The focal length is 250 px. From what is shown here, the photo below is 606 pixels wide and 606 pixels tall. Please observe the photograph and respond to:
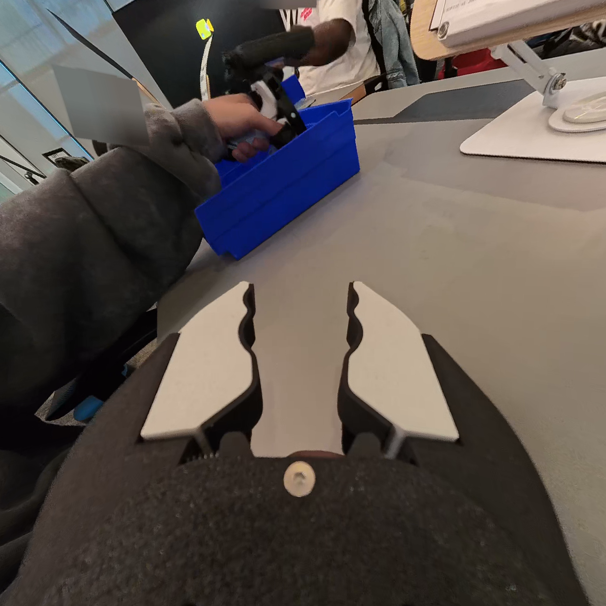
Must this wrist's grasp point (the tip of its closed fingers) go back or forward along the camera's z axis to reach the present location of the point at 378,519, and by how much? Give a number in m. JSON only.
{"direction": "back", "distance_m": 0.099}

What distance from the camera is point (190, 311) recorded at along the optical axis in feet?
1.234

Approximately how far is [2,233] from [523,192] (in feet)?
1.876

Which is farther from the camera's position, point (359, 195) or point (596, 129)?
point (359, 195)

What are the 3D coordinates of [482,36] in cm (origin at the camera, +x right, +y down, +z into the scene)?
(16.4, -24.3, 23.2)

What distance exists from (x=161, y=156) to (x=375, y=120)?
491mm

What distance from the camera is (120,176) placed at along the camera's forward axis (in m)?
0.343

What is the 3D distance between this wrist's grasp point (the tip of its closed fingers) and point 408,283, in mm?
138

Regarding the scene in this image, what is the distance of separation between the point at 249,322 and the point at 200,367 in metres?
0.027

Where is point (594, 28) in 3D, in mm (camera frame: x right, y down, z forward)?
(1377, -1294, 1200)

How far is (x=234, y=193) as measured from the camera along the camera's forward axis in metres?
0.353

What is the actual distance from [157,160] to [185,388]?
1.197 ft

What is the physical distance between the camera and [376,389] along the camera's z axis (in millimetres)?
72

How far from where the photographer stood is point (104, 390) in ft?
1.471

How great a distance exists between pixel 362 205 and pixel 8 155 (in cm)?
549.1

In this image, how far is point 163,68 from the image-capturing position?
283.3 centimetres

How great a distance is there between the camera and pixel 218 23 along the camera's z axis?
2.803 m

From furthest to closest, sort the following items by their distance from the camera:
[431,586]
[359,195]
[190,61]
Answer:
[190,61] → [359,195] → [431,586]

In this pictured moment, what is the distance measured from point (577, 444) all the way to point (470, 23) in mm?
332

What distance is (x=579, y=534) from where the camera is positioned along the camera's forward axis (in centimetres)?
10.9

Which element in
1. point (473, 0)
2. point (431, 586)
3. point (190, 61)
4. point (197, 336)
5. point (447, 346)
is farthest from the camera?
point (190, 61)

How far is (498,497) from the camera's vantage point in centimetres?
5.0

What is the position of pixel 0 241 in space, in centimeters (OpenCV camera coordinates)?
(-35.0, -7.1, 29.4)

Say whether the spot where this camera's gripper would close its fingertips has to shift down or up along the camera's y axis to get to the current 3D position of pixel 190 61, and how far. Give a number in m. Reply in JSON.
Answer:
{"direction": "up", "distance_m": 2.732}

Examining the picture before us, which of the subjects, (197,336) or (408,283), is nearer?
(197,336)

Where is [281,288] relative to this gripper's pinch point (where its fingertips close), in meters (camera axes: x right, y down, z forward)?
(-0.027, -0.008, 0.176)

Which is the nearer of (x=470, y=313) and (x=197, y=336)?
(x=197, y=336)
